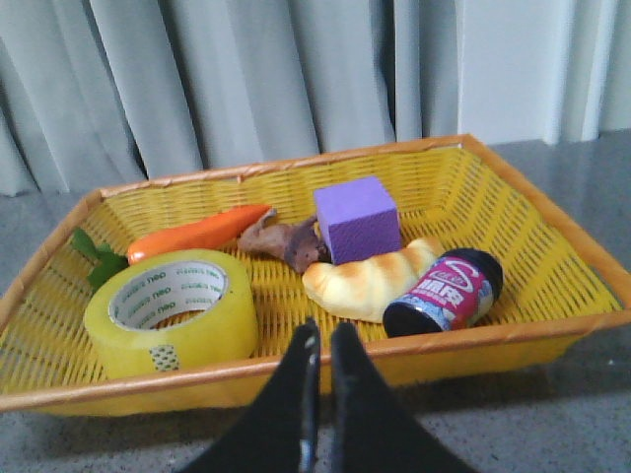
> Tell me if the spot at x=575, y=112 is farther away than the spot at x=308, y=424.
Yes
> Where along the depth axis is the spot at x=119, y=93, counting from the camera? In cm, please. No need to be exact. Spell it out.
Sixty centimetres
> Of the spot at x=274, y=419 and the spot at x=598, y=398, is the latter farther from the camera?
Yes
> In this picture, how far from the camera is the spot at x=480, y=182? In cm, please. No need to be exact. Spell it out.
Forty-three centimetres
